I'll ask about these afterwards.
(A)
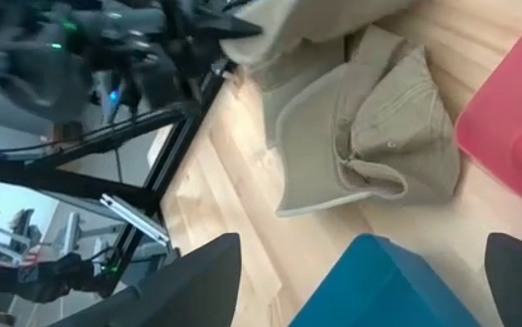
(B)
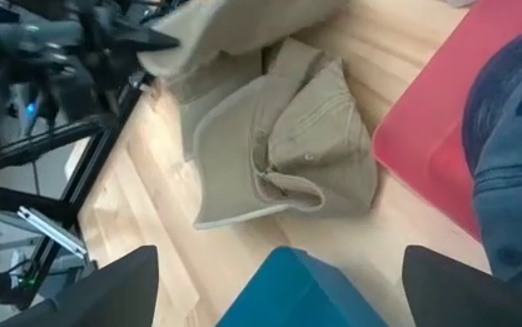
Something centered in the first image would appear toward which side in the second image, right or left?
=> left
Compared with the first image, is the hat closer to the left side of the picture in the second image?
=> yes
